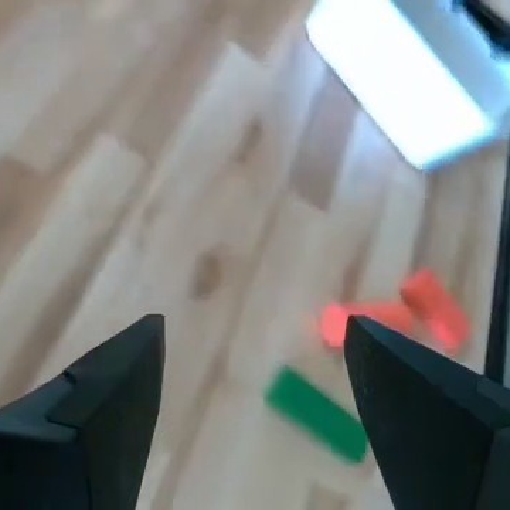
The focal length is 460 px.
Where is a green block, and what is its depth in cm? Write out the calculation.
Location: (295, 397)
Opposite edges: (273, 382), (366, 448)
Span in the image = sqrt((366 - 273)^2 + (448 - 382)^2) = 114 px
Actual span ≈ 7.7 cm
Depth = focal length * actual span / span in the image = 460 * 7.7 / 114 = 31.1 cm
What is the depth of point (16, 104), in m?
0.299
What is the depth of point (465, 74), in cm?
44.1
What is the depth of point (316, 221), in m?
0.366
